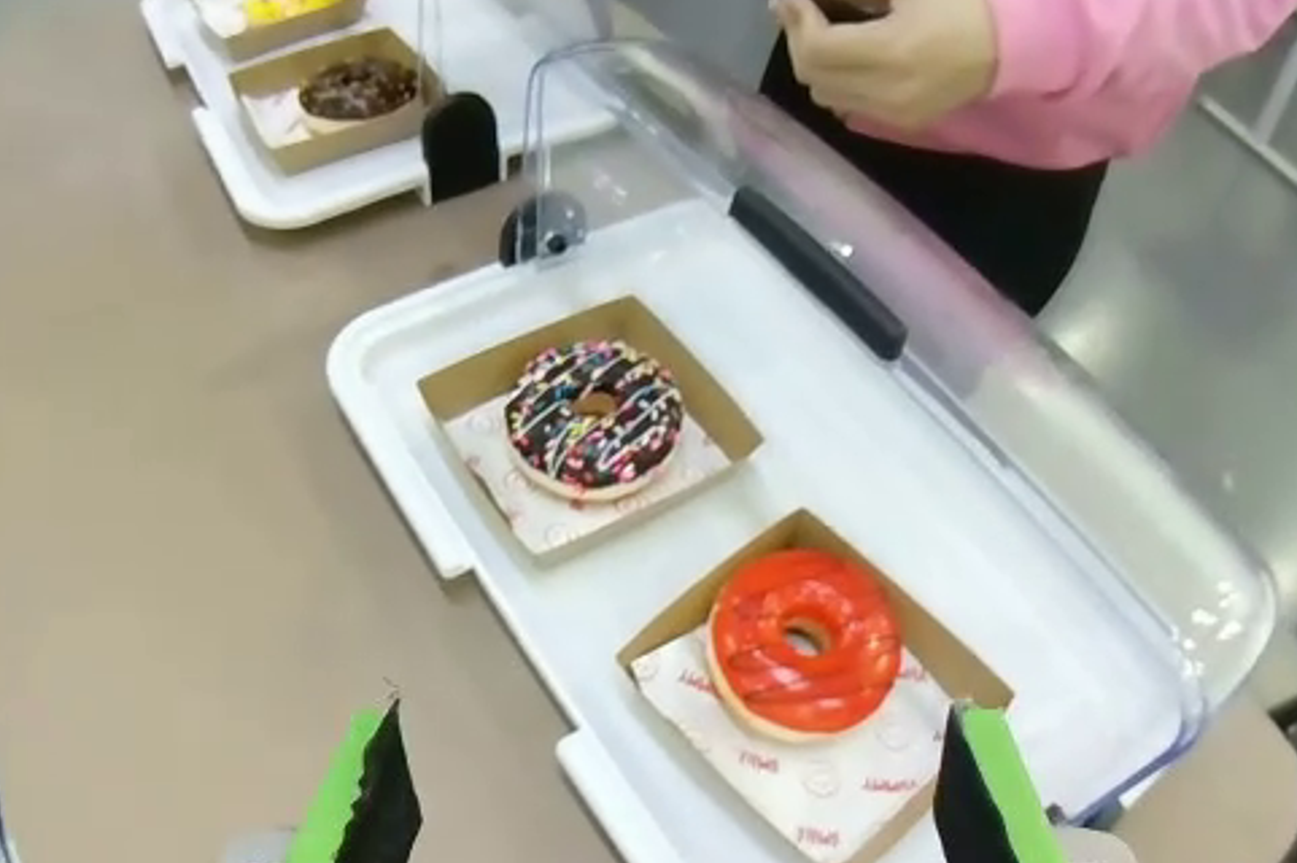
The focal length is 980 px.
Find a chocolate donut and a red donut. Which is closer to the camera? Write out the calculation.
Chocolate donut: at (594, 411), depth ≈ 51.5 cm
Red donut: at (810, 600), depth ≈ 45.1 cm
Depths: 45.1 < 51.5
Closer to the camera: red donut
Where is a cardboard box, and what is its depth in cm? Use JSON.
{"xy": [481, 378], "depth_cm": 53.1}
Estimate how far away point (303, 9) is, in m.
0.763
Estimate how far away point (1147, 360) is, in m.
2.007
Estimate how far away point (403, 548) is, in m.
0.492
